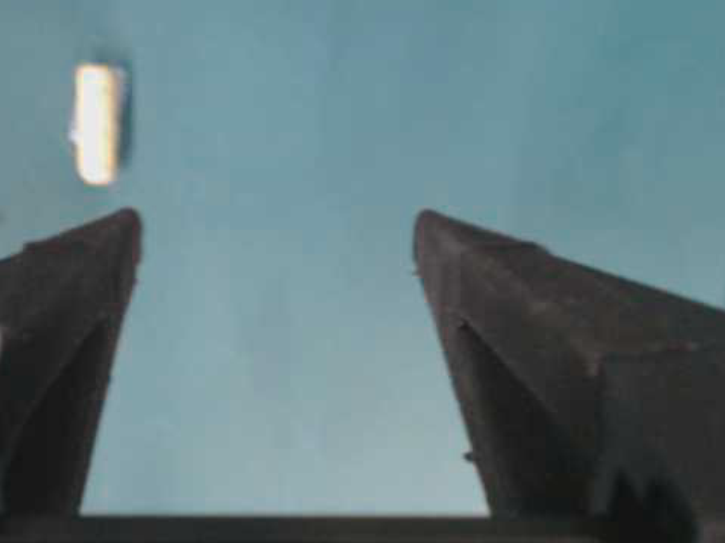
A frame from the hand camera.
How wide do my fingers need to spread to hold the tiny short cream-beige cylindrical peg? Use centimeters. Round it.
1 cm
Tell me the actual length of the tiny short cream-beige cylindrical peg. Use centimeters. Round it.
3 cm
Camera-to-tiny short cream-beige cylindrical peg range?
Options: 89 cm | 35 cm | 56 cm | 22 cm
22 cm
